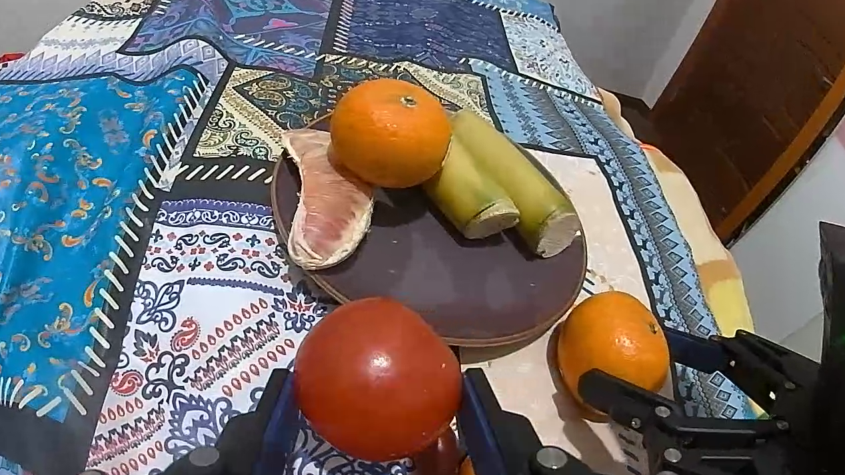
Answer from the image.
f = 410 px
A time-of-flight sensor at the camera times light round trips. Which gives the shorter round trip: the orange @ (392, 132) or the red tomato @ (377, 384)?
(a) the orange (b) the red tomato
b
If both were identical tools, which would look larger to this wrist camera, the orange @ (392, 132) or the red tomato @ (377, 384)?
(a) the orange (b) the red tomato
b
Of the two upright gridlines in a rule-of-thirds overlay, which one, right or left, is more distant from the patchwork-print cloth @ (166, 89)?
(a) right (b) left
a
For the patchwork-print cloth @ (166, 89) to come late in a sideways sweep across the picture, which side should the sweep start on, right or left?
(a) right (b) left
a
